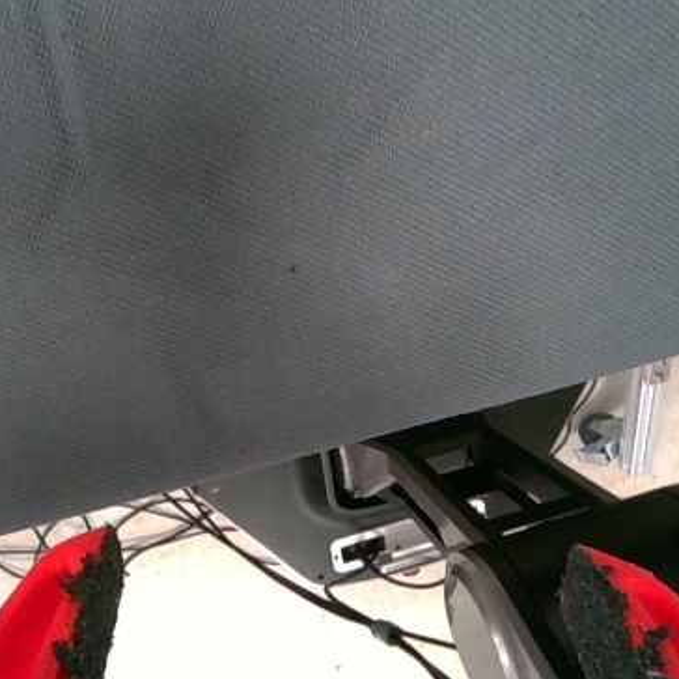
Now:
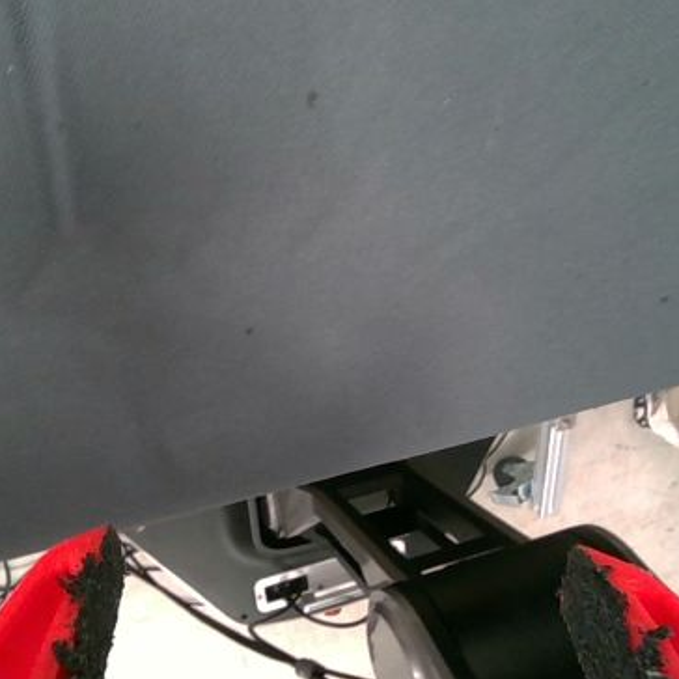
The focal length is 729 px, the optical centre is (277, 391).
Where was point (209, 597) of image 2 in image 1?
[285, 557]
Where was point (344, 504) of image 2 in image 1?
[420, 464]
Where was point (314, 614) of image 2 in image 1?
[391, 575]
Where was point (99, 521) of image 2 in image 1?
[138, 482]
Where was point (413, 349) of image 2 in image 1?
[482, 285]
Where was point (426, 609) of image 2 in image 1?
[506, 572]
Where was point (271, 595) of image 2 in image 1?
[347, 556]
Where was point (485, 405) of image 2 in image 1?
[569, 348]
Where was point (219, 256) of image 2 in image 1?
[254, 183]
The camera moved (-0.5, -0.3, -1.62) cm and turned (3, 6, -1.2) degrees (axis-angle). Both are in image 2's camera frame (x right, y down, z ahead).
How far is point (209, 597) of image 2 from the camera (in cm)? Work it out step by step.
Match in image 1: (285, 557)
Lens distortion: small
With the camera's turn undone = (285, 557) rotated by (-3, -6, 1.2) degrees = (204, 598)
Parallax in x = 204 - 209 = -5 px, too small to triangulate
Estimated depth ~ 92.0 cm
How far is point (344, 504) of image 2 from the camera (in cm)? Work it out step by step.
Match in image 1: (420, 464)
Lens distortion: small
With the camera's turn undone = (420, 464) rotated by (-3, -6, 1.2) degrees = (341, 504)
Parallax in x = 341 - 344 = -3 px, too small to triangulate
Estimated depth ~ 68.3 cm
